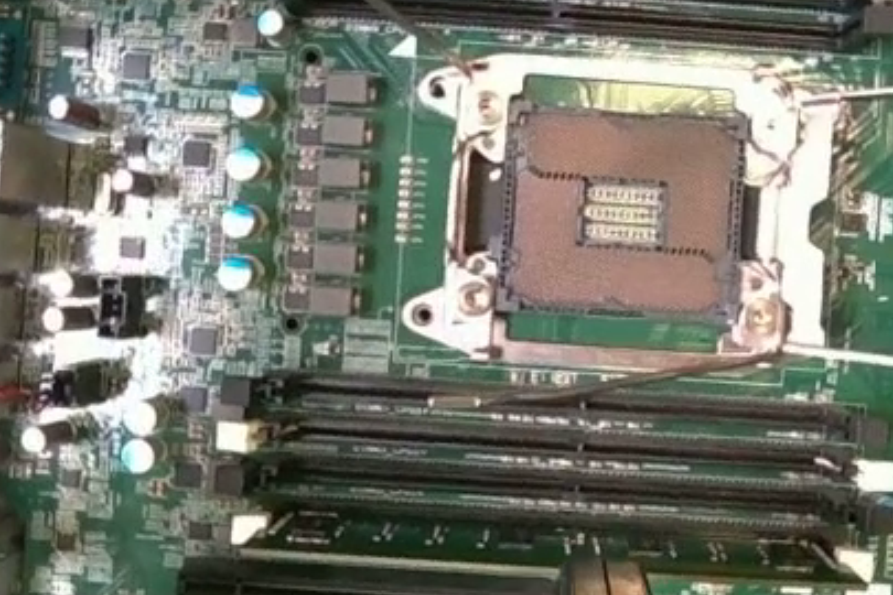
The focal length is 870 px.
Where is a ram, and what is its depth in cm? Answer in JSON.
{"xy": [761, 556], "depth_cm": 20.0}
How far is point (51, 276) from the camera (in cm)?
21.6
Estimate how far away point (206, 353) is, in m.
0.215
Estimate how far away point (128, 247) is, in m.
0.214
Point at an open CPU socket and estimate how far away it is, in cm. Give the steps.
Location: (607, 208)
Edge pixels: (759, 355), (769, 68)
Span in the image = √((769 − 759)² + (355 − 68)²) = 287 px
True span ≈ 7.1 cm
Distance = focal length × true span / span in the image = 870 × 7.1 / 287 = 21.5 cm
